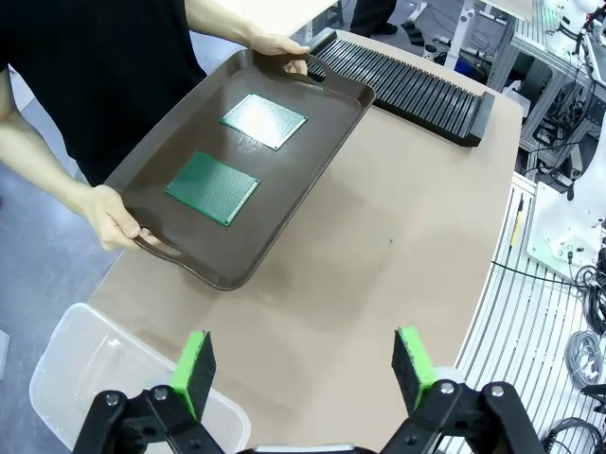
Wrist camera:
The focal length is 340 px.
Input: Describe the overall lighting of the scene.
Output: Bright and even
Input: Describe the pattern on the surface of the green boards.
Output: They are covered in a regular grid of tiny dots or holes.
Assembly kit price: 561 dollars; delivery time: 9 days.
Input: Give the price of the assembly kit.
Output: 561 dollars
Input: Let me know the depth of the PCBs at pixel column 211, row 187.
Output: 457mm
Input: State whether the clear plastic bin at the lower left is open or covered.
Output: Open
